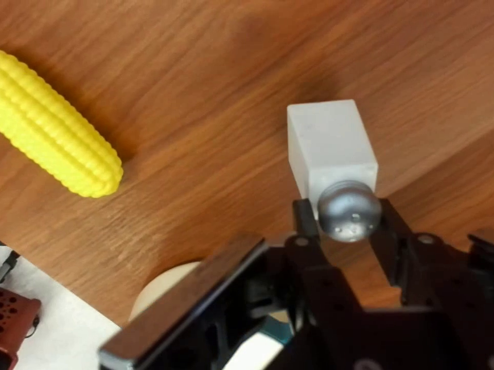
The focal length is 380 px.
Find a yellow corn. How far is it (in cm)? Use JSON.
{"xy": [37, 121], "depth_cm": 18.8}
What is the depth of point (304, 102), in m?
0.207
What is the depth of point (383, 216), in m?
0.151
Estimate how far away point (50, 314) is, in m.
1.291
